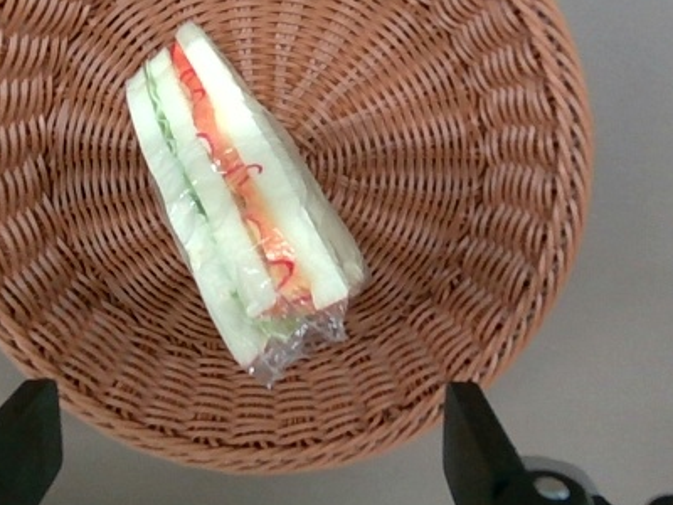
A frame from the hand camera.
sideways alignment to the round reddish-brown wicker basket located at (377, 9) (millimeters; count right as positive) ... 48
the round reddish-brown wicker basket offset from the jaw tips along pointing direction (millimeters) ... 170
